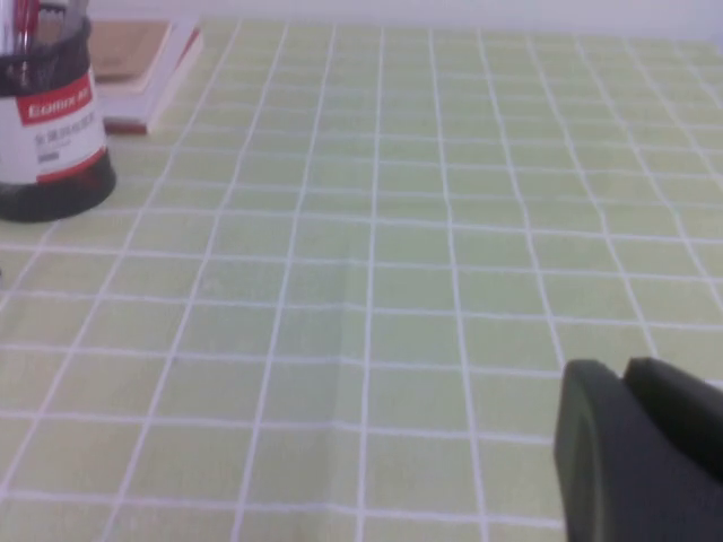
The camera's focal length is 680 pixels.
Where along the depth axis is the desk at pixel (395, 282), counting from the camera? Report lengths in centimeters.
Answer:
37.8 cm
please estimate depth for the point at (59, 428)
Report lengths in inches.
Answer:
11.7 in
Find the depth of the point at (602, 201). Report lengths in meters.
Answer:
0.448 m
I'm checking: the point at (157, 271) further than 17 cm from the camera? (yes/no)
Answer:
Yes
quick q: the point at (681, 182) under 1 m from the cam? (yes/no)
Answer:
Yes
